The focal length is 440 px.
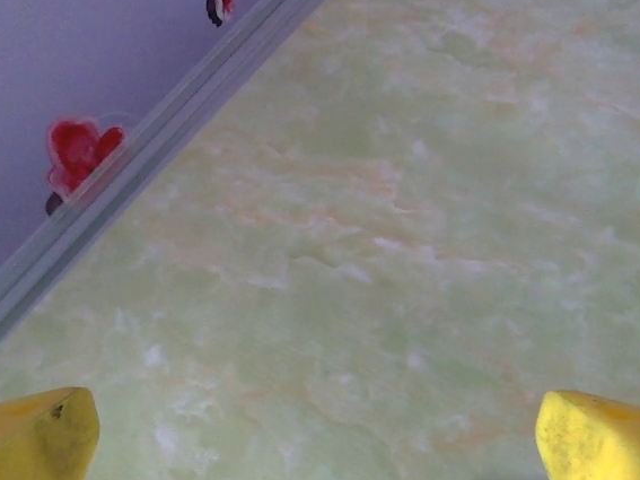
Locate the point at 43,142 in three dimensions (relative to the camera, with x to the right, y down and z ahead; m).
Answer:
(-0.183, -0.064, 0.288)

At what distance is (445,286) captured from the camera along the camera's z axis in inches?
9.34

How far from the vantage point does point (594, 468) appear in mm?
77

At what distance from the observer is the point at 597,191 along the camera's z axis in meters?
0.26

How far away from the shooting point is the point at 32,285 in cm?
26.1

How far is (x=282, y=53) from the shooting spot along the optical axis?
0.33 meters

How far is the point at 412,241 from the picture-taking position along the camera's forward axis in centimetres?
25.1

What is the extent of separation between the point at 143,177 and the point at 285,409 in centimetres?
17.8

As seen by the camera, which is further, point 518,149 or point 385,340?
point 518,149

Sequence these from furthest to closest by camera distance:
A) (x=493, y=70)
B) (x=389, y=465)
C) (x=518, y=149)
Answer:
(x=493, y=70)
(x=518, y=149)
(x=389, y=465)

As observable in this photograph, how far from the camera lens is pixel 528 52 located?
318 mm

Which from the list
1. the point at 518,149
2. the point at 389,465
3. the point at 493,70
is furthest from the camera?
the point at 493,70

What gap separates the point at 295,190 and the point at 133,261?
0.10m

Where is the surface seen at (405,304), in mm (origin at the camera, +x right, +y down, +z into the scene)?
(45, 34, 234)

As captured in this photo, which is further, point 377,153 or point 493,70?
point 493,70

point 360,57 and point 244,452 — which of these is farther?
point 360,57

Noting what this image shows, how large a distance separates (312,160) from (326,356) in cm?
12.3

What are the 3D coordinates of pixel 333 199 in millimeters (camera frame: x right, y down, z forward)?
(8, -24, 266)

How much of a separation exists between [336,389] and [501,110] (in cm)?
20.9

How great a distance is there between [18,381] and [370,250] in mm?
197

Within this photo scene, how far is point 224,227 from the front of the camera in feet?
0.85

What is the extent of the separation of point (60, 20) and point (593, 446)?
0.32 metres

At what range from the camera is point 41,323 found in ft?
0.78
